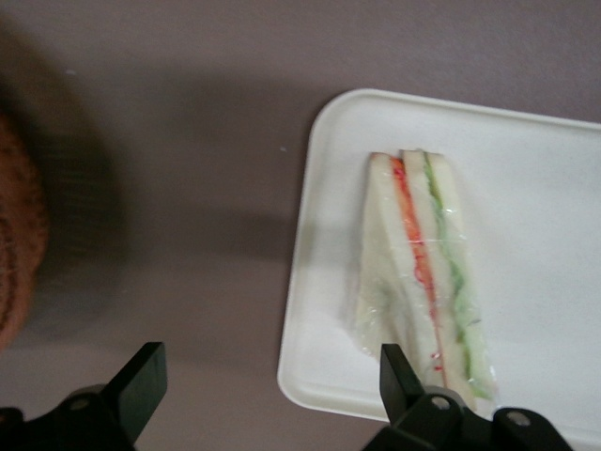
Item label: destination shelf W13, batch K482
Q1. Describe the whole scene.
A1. A wrapped sandwich with red and green fillings lies on a white tray with rounded corners, on a plain greyish-brown surface. Part of a round reddish-brown object shows at the left edge. Two black gripper fingers reach in from the bottom.

Q2. please estimate depth for the sandwich located at (x=423, y=281)
A2. 0.207 m

Q3. For this image, determine the depth of the point at (x=303, y=161).
A3. 0.250 m

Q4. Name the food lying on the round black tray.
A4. The tray is white and rectangular; it holds a sandwich.

Q5. Depth-wise, how much farther is the point at (x=226, y=320) than the point at (x=529, y=158)?
A5. 0.073 m

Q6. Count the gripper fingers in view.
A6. There are two gripper fingers in view.

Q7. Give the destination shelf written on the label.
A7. Shelf W13

